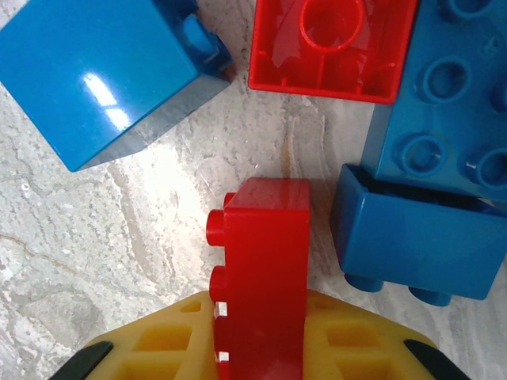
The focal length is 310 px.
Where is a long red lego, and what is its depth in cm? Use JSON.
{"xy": [261, 227], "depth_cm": 7.0}
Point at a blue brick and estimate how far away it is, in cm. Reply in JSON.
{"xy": [89, 67], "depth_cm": 6.4}
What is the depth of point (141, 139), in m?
0.084
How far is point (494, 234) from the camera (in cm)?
6.2
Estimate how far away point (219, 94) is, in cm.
9.2
